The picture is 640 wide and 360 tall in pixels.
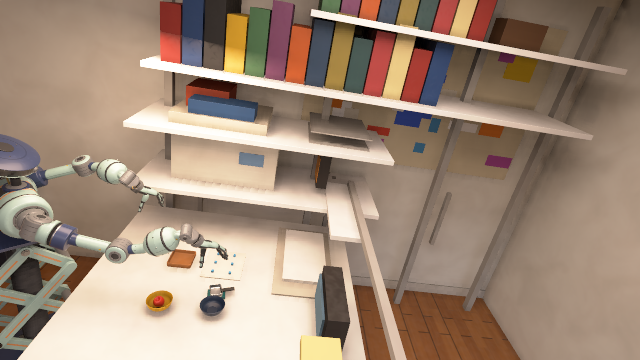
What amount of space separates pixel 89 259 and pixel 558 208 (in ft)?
12.04

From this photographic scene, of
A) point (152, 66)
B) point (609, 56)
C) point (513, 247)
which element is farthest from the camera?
point (513, 247)

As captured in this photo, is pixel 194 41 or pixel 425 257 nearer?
pixel 194 41

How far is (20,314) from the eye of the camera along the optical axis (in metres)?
1.74

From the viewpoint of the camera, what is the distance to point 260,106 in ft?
7.81

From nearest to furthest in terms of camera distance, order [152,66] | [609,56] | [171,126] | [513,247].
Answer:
[152,66]
[171,126]
[609,56]
[513,247]

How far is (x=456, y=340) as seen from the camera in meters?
2.80

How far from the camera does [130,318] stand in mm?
1632

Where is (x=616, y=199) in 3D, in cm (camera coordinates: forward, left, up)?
(214.2, -179.1, -11.8)

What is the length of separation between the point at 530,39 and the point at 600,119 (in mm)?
805

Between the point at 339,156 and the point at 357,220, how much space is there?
0.38m

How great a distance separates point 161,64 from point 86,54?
915mm

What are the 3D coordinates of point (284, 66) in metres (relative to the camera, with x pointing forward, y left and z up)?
(1.873, 0.188, 0.600)

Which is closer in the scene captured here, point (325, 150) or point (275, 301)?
point (275, 301)

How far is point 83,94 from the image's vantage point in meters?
2.39

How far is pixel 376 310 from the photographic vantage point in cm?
294.9

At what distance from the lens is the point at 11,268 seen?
5.319 ft

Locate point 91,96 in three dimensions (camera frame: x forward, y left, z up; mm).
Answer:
(2401, 1547, 565)

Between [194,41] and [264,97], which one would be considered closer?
[194,41]

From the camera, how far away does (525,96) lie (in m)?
2.51

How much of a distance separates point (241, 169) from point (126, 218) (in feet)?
4.21

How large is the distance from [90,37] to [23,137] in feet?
3.00

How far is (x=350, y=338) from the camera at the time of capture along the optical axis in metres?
1.74
